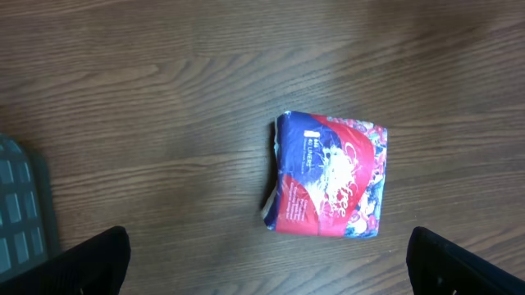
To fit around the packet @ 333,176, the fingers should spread 0.118m.
